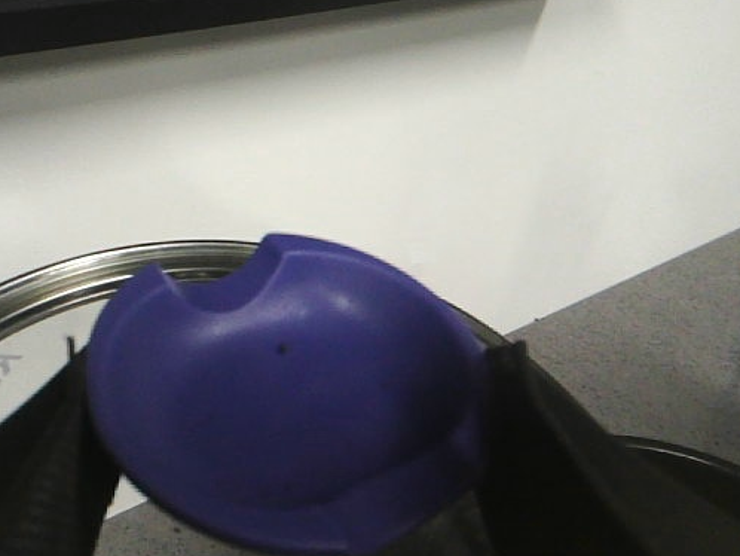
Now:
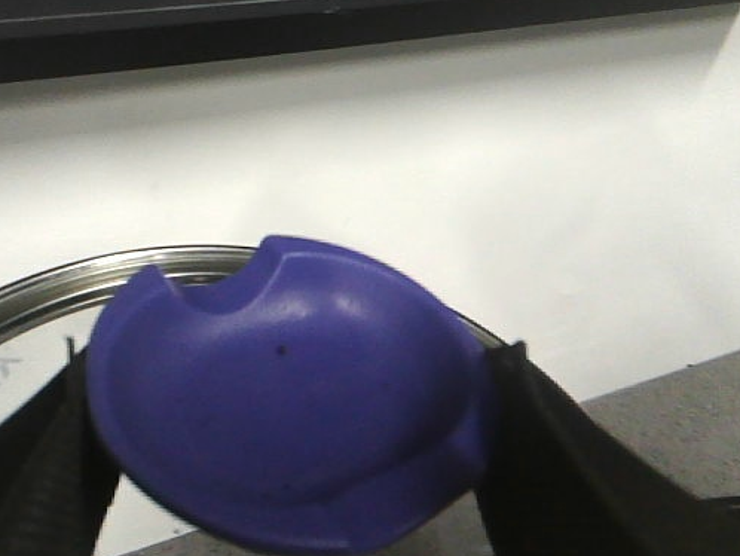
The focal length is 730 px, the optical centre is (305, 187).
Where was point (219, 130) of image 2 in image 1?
[45, 126]
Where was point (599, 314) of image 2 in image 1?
[450, 279]
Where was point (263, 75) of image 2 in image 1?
[88, 66]
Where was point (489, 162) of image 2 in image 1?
[332, 143]
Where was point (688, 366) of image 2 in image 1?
[535, 320]
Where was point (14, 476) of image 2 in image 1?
on the gripper
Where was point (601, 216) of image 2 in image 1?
[442, 187]
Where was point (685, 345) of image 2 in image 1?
[531, 301]
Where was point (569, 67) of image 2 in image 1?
[400, 46]
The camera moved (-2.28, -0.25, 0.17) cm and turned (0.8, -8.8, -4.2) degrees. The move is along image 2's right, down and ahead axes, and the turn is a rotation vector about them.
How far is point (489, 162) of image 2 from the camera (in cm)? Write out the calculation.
Match in image 1: (332, 143)
Lens distortion: small
With the camera's turn undone = (332, 143) rotated by (-0.8, 8.8, 4.2) degrees = (449, 159)
Shift in x = 449 - 489 = -40 px
Pixels from centre = 449 - 305 = 144 px
Depth = (focal length × move right - pixels from centre × move ahead) / shift = (730 × (-2.28) - 144 × 0.17) / (-40) = (-1664.4 - 24.48) / (-40) = -1688.88 / (-40) = 42.2 cm
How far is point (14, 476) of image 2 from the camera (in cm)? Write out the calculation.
Match in image 1: it moves with the camera, so can't triangulate
Depth ≈ 7.4 cm
